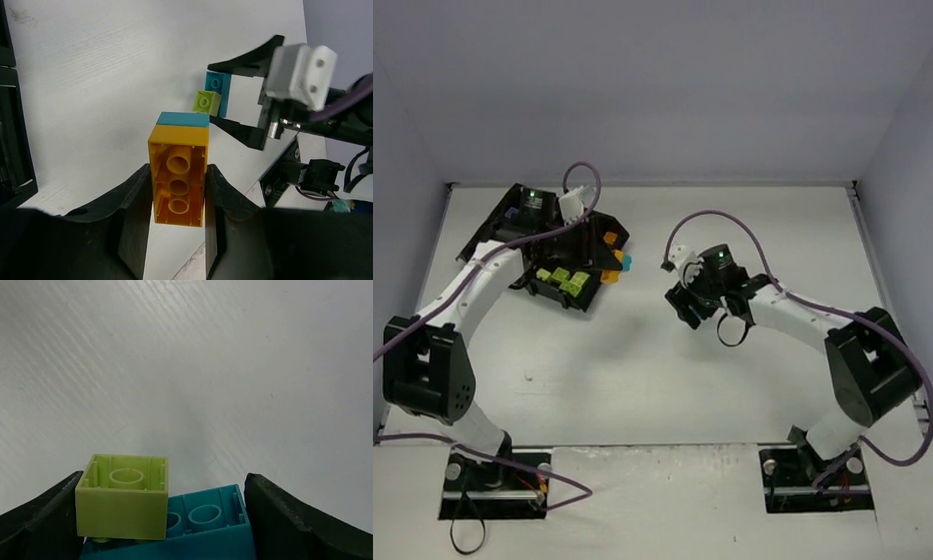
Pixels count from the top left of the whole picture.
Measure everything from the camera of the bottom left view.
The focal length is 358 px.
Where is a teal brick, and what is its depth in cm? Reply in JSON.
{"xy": [197, 554], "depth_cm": 12.8}
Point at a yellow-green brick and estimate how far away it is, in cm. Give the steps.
Location: (120, 496)
Edges: (75, 497), (168, 497)
Apparent size = 168 - 75 = 93 px
Real size ≈ 3.2 cm
Distance = focal length * real size / apparent size = 358 * 3.2 / 93 = 12.3 cm
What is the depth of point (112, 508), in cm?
12.4
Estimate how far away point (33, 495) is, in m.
0.195
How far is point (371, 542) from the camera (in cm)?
7.6
